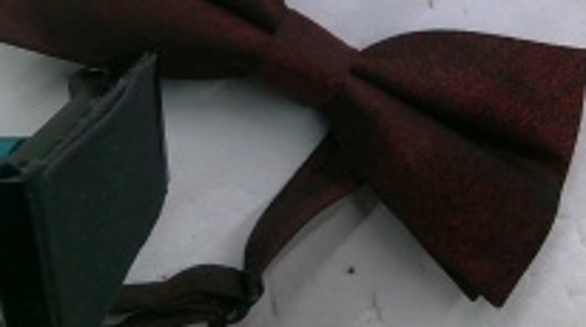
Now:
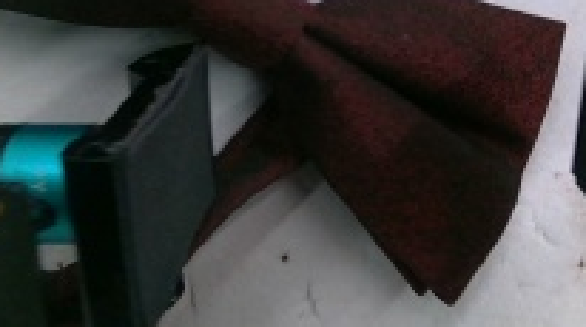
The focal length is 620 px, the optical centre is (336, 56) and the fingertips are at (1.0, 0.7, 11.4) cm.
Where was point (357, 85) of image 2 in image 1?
[398, 115]
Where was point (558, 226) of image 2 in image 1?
out of view
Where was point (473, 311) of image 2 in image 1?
[526, 317]
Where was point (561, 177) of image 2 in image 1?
out of view
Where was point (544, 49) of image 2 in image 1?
[570, 75]
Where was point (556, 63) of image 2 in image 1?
[583, 87]
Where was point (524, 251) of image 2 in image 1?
[572, 261]
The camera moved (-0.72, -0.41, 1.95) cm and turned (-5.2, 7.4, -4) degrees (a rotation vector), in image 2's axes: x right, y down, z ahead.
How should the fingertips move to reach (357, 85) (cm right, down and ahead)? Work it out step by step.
In image 1: (398, 115)
Lens distortion: small
Corrected for the turn = (398, 115) rotated by (5.2, -7.4, 4) degrees = (315, 60)
Shift in x = 315 − 357 = -42 px
Pixels from centre = 315 − 336 = -21 px
Depth = (focal length × move right − pixels from centre × move ahead) / shift = (620 × (-0.72) − (-21) × 1.95) / (-42) = (-446.4 − (-40.95)) / (-42) = -405.45 / (-42) = 9.7 cm
Right of the camera = (x − centre x) × depth / focal length = (357 − 336) × 9.7 / 620 = 0.3 cm
Down from the camera = (y − centre y) × depth / focal length = (85 − 56) × 9.7 / 620 = 0.5 cm
From the fingertips = (right, down, depth) − fingertips = (0.3, 0.5, 9.7) − (1.0, 0.7, 11.4) = (-0.7, -0.2, -1.7) cm
Between the fingers? yes
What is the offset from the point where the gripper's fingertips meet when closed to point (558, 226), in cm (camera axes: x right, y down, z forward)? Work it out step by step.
In image 1: out of view, so can't triangulate
Depth ≈ 12.8 cm
Right of the camera = (x − centre x) × depth / focal length = (558 − 336) × 12.8 / 620 = 4.6 cm
Down from the camera = (y − centre y) × depth / focal length = (226 − 56) × 12.8 / 620 = 3.5 cm
From the fingertips = (right, down, depth) − fingertips = (4.6, 3.5, 12.8) − (1.0, 0.7, 11.4) = (3.6, 2.8, 1.4) cm
Between the fingers? no
